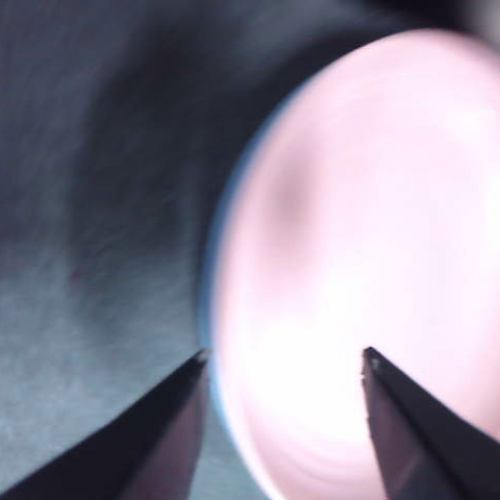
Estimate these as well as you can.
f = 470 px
Question: If we only count the gripper's forward direction, how far is the pink plate at (x=389, y=261) from the fingertips? Reply in plain English.
Answer: The pink plate at (x=389, y=261): 0.101 m.

Question: Left/right offset of the pink plate at (x=389, y=261) with respect to the end effector? Reply in plain English.
Answer: 0.047 m right to line up with the pink plate at (x=389, y=261).

